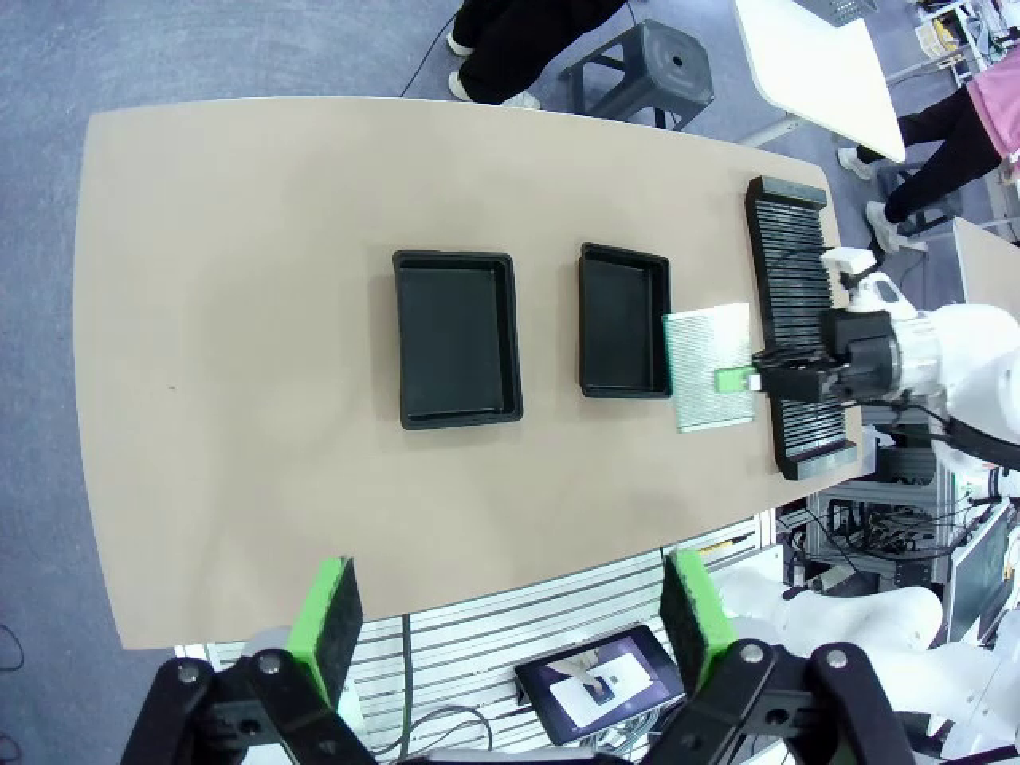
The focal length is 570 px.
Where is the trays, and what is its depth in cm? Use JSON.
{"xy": [458, 338], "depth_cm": 64.3}
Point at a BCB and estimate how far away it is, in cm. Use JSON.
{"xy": [710, 367], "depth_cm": 52.8}
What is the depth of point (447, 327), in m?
0.638
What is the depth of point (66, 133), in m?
1.096
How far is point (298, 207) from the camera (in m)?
0.573
